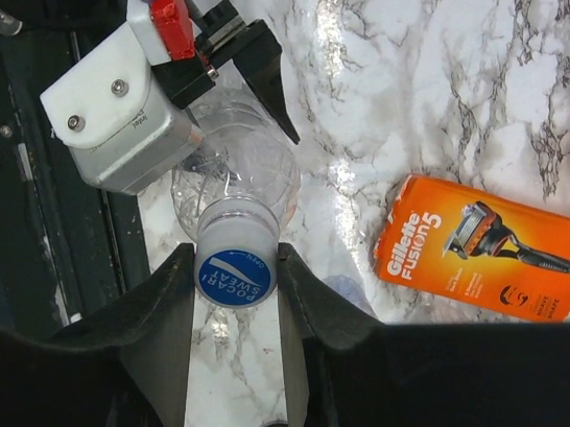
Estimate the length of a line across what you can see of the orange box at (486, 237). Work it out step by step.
Real size ≈ 9.9 cm
Opposite edges: (468, 303), (498, 198)
Apparent size = √((498 − 468)² + (303 − 198)²) = 109 px
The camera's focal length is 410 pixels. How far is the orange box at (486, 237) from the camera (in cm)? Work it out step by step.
Depth = focal length × real size / apparent size = 410 × 9.9 / 109 = 37.2 cm
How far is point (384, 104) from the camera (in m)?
0.358
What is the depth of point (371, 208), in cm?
38.2
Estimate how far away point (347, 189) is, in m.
0.379
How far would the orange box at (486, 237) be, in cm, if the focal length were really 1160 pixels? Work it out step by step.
Depth = focal length × real size / apparent size = 1160 × 9.9 / 109 = 105.4 cm
